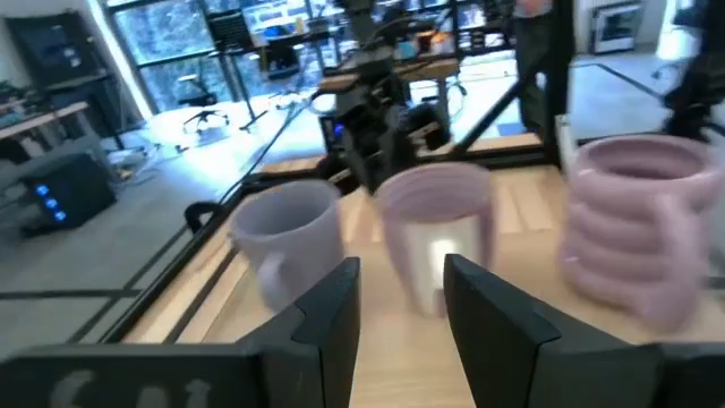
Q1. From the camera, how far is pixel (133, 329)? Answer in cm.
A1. 58.0 centimetres.

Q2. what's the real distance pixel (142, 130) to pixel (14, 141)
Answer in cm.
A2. 202.9 centimetres.

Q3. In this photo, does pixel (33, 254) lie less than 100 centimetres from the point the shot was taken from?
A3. No.

